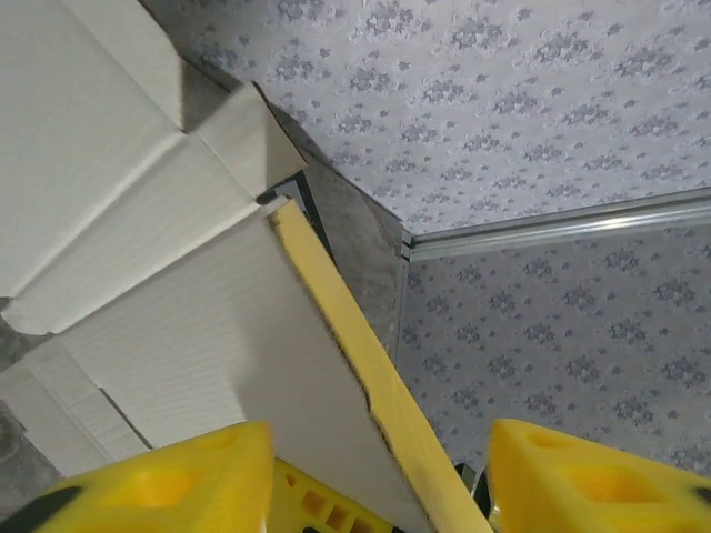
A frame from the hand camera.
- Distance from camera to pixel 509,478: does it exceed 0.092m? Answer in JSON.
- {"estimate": false}
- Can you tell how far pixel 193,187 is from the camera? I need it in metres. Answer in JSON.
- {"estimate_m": 0.141}
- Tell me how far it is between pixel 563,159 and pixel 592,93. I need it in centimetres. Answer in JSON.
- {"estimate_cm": 13.2}
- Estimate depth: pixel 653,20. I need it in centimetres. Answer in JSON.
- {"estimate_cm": 39.2}
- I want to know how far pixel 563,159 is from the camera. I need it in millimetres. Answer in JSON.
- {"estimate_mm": 606}
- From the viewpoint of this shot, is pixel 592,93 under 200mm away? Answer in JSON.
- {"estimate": false}
